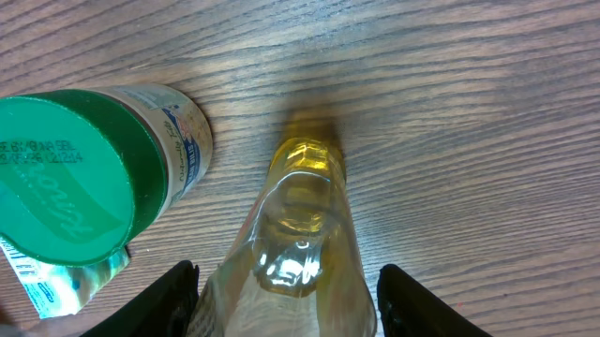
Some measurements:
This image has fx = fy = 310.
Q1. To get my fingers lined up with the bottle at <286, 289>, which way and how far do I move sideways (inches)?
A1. 0.1 left

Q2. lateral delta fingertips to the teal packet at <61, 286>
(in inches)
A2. 5.1 left

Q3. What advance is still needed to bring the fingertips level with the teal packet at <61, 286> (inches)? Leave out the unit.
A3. 2.0

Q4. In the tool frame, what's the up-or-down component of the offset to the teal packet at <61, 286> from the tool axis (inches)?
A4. 2.3 down

